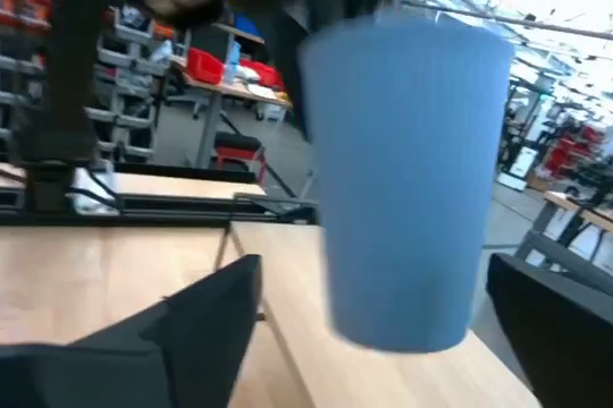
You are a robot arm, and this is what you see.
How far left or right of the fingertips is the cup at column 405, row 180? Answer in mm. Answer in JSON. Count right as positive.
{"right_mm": 12}
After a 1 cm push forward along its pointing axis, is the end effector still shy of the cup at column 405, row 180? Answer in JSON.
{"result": true}
